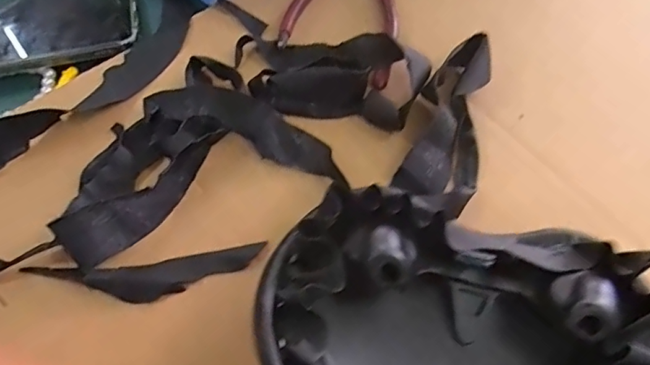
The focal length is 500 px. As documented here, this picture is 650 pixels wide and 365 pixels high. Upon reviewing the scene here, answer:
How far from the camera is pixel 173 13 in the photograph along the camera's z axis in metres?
0.356

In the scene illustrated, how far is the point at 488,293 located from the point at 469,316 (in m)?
0.013

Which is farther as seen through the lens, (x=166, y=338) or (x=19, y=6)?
(x=19, y=6)

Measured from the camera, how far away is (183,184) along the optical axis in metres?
0.284

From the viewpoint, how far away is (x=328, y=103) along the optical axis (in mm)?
304

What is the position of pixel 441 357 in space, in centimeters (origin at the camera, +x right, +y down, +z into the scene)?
(4.9, 7.4, 21.0)

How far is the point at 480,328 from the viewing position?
215 mm

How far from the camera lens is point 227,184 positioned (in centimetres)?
28.8

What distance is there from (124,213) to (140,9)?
18.0 centimetres

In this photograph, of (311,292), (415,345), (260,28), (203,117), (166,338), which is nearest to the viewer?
(311,292)

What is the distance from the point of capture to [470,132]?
0.296 meters

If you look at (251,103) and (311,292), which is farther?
(251,103)

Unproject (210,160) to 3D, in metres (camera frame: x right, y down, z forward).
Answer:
(-0.067, -0.013, 0.292)

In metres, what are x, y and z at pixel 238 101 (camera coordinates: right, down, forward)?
(-0.052, -0.049, 0.299)

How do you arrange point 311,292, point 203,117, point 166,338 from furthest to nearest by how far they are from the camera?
point 203,117 > point 166,338 > point 311,292

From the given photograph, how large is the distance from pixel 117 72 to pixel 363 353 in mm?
240

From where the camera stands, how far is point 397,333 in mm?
212

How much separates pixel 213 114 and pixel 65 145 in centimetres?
9.4

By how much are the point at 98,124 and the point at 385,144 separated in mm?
176

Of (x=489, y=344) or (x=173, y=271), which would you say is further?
(x=173, y=271)

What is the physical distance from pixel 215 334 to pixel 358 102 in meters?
0.157

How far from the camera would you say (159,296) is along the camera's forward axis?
25.6cm

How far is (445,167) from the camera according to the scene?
289 millimetres
